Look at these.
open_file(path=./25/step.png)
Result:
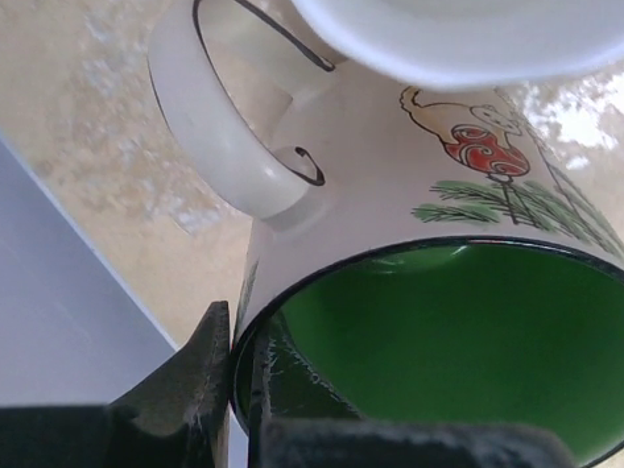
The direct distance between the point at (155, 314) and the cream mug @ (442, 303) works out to seventeen centimetres.
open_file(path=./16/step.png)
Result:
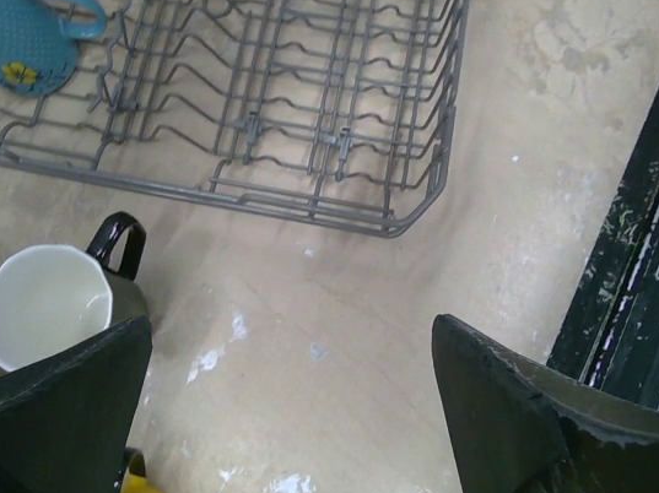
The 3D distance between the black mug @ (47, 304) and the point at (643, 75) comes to fifty-seven centimetres.
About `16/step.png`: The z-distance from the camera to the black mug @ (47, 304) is thirty-five centimetres.
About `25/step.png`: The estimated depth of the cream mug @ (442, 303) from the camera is eighteen centimetres.
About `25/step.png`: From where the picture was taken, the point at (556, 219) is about ten centimetres away.
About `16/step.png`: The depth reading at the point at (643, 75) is forty-seven centimetres.
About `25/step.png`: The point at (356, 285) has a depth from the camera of nineteen centimetres.
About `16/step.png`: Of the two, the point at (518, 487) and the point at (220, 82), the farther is the point at (220, 82).
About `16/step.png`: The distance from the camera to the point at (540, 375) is ten centimetres.
